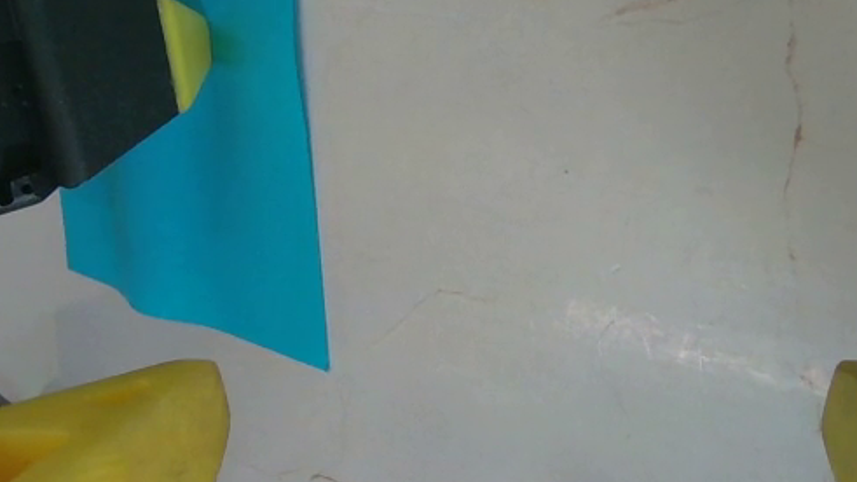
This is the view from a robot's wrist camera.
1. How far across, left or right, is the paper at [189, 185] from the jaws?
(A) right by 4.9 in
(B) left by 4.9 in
B
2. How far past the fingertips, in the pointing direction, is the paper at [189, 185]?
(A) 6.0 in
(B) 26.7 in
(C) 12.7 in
A
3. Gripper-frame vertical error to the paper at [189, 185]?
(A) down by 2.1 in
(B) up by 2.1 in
A
